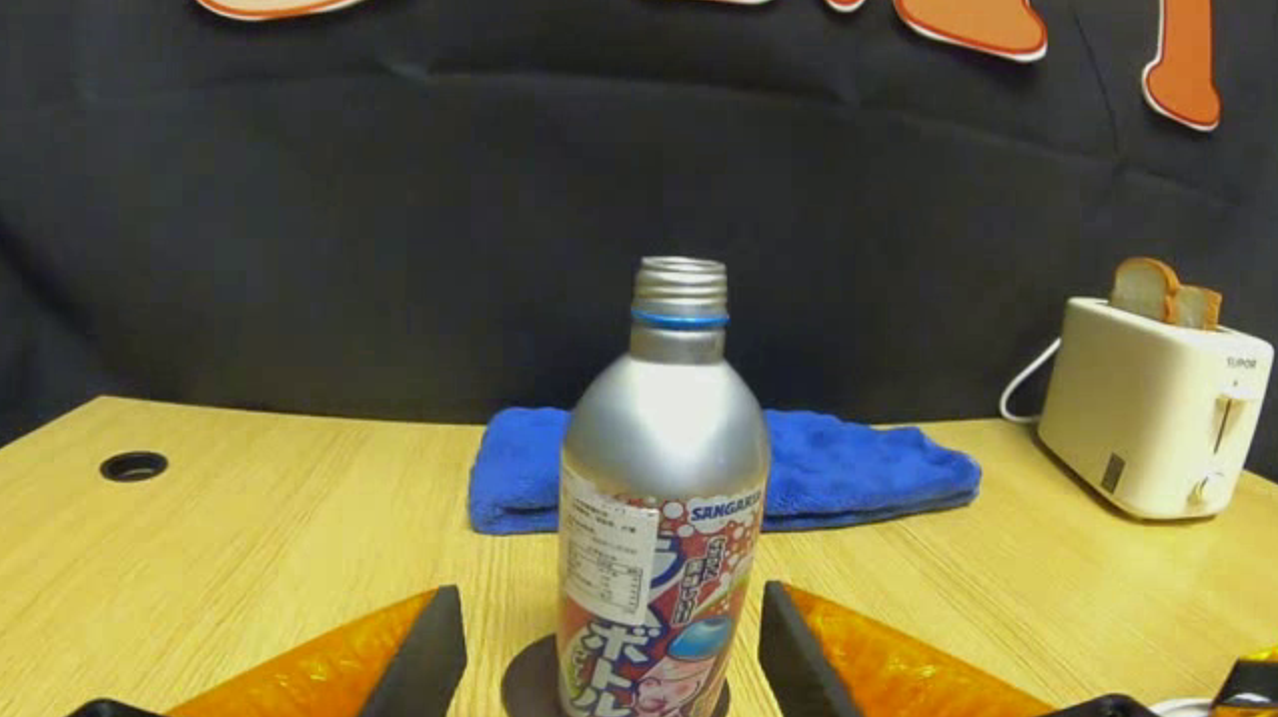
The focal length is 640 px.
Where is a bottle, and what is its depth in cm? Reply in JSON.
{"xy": [666, 435], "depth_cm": 15.5}
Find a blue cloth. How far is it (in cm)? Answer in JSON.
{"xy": [852, 475], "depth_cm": 38.5}
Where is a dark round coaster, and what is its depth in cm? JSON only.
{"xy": [531, 701], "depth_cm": 20.7}
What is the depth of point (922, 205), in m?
0.47
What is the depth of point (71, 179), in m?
0.41
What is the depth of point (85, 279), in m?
0.44
